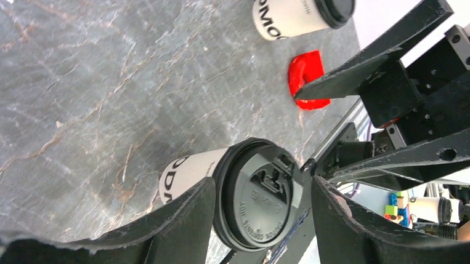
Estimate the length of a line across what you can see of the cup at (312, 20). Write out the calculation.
Actual size ≈ 12.6 cm
Opposite edges: (254, 20), (347, 20)
Size in pixels = 347 - 254 = 93 px
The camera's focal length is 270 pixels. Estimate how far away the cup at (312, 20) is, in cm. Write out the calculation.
Distance from the camera = focal length * actual size / size in pixels = 270 * 12.6 / 93 = 36.6 cm
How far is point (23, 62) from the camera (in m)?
0.190
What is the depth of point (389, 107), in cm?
23.3
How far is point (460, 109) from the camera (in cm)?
19.0
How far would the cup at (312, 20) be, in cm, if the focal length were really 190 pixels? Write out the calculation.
Distance from the camera = focal length * actual size / size in pixels = 190 * 12.6 / 93 = 25.7 cm
